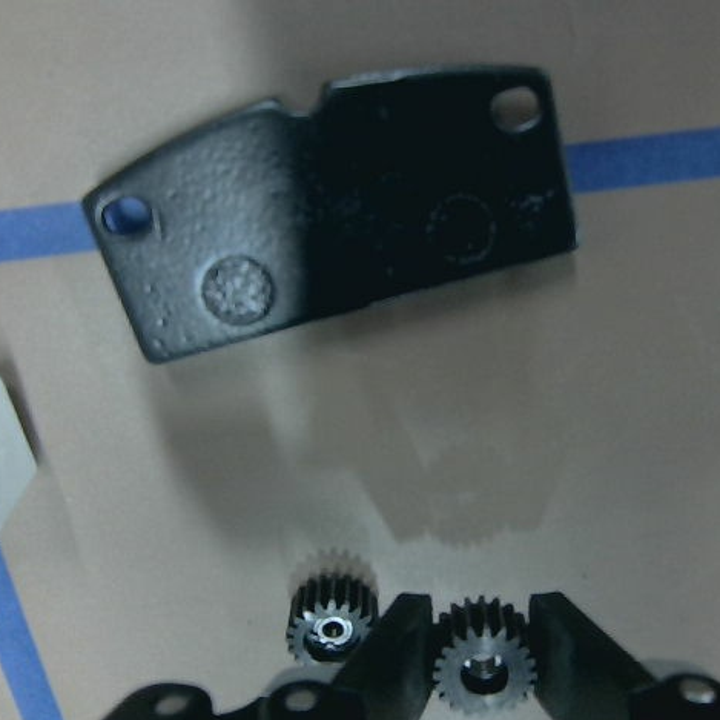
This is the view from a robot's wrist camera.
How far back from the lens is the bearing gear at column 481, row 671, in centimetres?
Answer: 14.5
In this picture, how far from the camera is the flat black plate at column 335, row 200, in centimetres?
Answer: 13.9
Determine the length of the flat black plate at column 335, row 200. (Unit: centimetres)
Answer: 9.1
